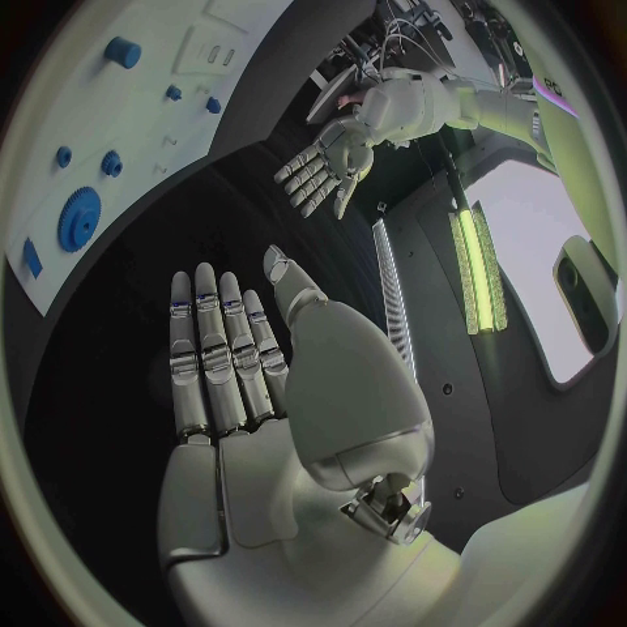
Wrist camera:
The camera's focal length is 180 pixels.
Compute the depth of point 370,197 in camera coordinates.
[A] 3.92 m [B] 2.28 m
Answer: B
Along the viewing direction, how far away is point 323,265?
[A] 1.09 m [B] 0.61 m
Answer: A
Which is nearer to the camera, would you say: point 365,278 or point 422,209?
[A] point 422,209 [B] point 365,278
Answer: B
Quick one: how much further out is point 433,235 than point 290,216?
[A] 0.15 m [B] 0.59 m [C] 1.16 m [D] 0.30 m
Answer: B
